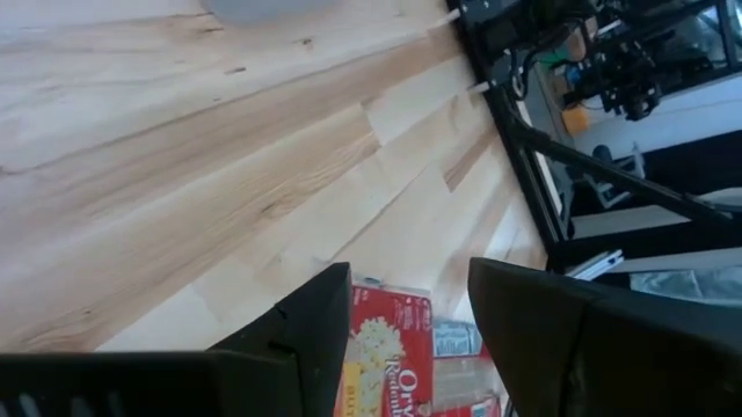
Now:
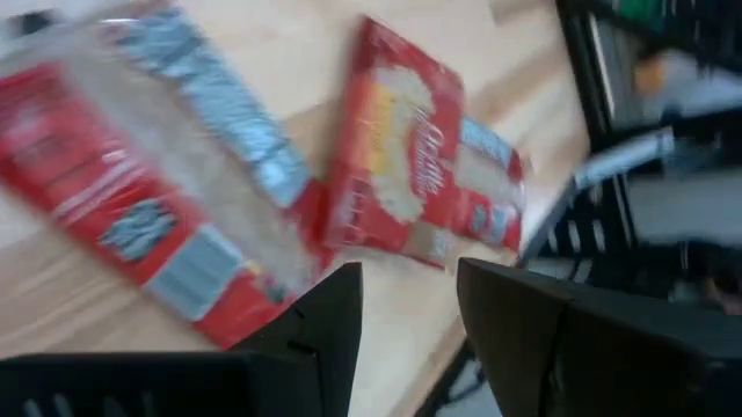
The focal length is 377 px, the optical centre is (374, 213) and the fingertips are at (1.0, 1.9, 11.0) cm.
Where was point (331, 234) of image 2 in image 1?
out of view
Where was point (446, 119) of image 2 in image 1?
[418, 355]
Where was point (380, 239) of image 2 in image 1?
out of view
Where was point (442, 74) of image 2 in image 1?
[408, 305]
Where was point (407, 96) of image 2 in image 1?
[375, 356]
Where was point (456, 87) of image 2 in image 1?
[423, 310]
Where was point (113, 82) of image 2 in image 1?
out of view
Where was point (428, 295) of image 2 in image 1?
out of view
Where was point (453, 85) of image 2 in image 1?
[421, 309]
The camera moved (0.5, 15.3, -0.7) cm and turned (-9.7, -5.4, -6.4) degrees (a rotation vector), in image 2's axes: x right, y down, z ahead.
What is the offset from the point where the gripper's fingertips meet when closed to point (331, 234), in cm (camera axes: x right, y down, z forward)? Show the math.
In image 1: out of view, so can't triangulate
Depth by eye ≈ 22.8 cm
Right of the camera = (x − centre x) × depth / focal length = (331 − 374) × 22.8 / 377 = -2.6 cm
Down from the camera = (y − centre y) × depth / focal length = (234 − 213) × 22.8 / 377 = 1.3 cm
Offset = (right, down, depth) − fingertips = (-2.6, 1.3, 22.8) − (1.0, 1.9, 11.0) = (-3.6, -0.6, 11.8) cm
Is that point where the fingertips would close? no
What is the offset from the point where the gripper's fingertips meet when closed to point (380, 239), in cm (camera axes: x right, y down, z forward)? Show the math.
In image 1: out of view, so can't triangulate
Depth by eye ≈ 24.7 cm
Right of the camera = (x − centre x) × depth / focal length = (380 − 374) × 24.7 / 377 = 0.4 cm
Down from the camera = (y − centre y) × depth / focal length = (239 − 213) × 24.7 / 377 = 1.7 cm
Offset = (right, down, depth) − fingertips = (0.4, 1.7, 24.7) − (1.0, 1.9, 11.0) = (-0.6, -0.2, 13.7) cm
Is that point where the fingertips would close? no
